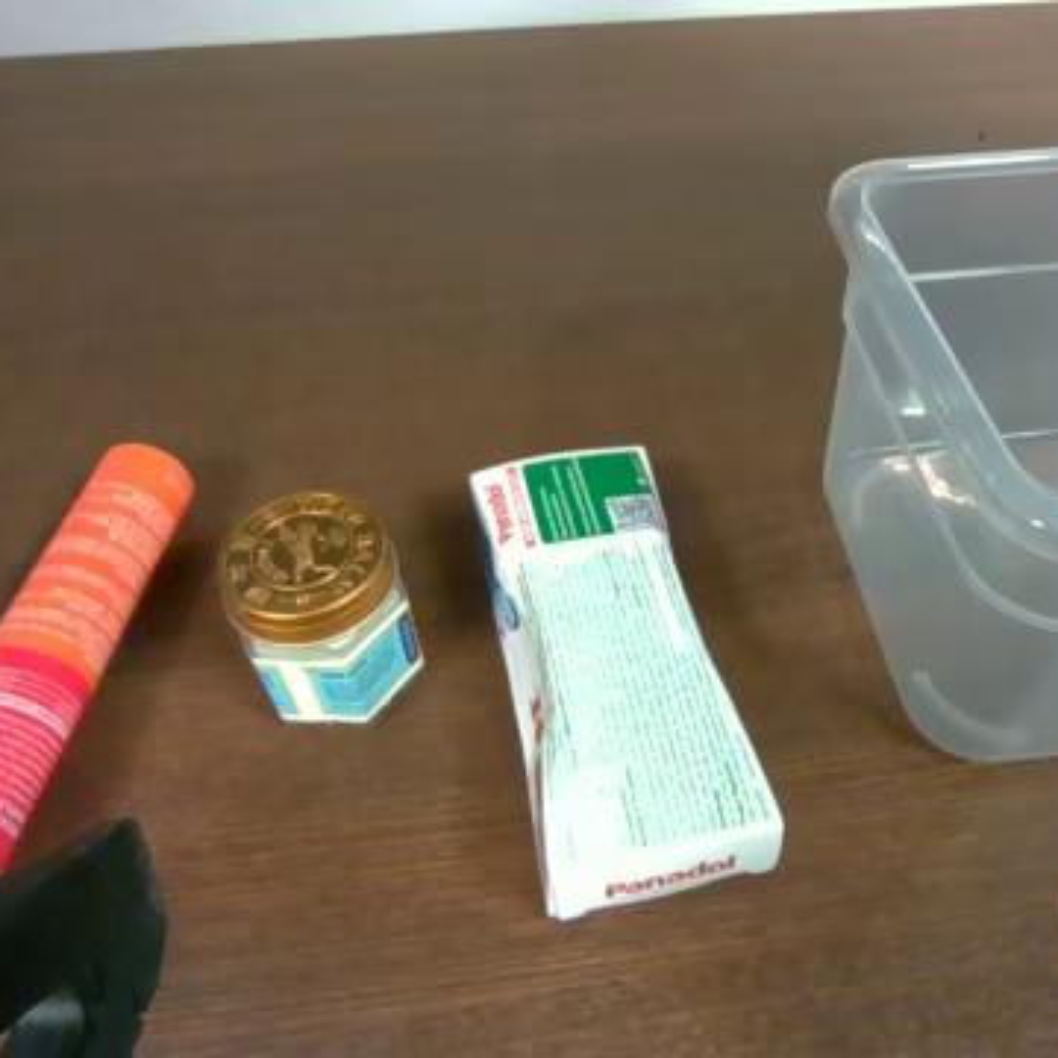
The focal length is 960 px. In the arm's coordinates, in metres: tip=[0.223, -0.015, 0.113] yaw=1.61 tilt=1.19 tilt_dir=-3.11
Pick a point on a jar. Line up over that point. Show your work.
Jar: pixel (315, 601)
Spot straight below the gripper: below the image
Error right in the image ≈ -0.070 m
Error up in the image ≈ 0.094 m
Image right, in the arm's axes = (cos(yaw), sin(yaw)) = (cos(1.61), sin(1.61)) = (-0.039, 0.999)
Image up, in the arm's axes = (-sin(yaw), cos(yaw)) = (-0.999, -0.039)
Move = error right × image right + error up × image up = -0.070 × (-0.039, 0.999) + 0.094 × (-0.999, -0.039) = (-0.091, -0.074) m
Goal = tip + move = (0.223, -0.015) + (-0.091, -0.074) = (0.132, -0.089) m
Length of the move = √((-0.091)² + (-0.074)²) = 0.117 m
Lined up before moving (within 0.02 m)? 0.117 ≥ 0.02, so no
